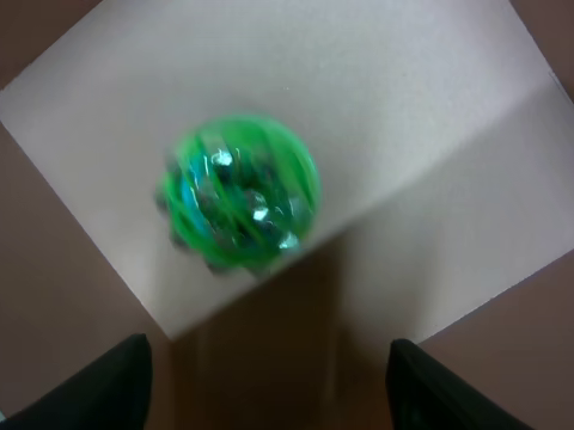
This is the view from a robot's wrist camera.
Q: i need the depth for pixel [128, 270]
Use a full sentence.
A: From the viewpoint of this photo, pixel [128, 270] is 16.2 cm away.
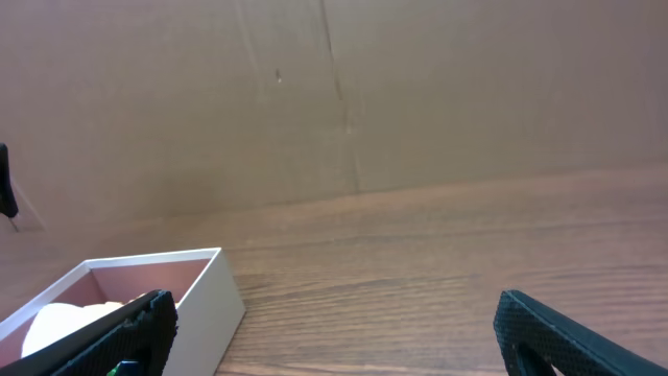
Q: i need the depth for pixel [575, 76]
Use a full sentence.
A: From the viewpoint of this photo, pixel [575, 76] is 50.7 cm away.
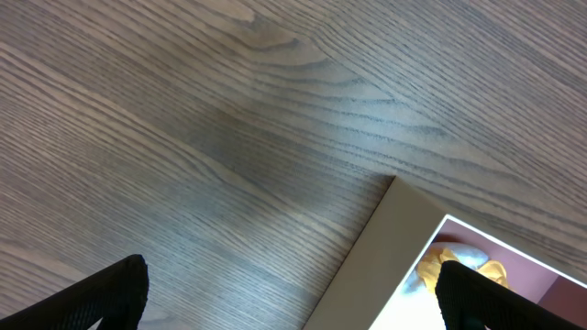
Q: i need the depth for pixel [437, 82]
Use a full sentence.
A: From the viewpoint of this photo, pixel [437, 82] is 24.6 cm away.
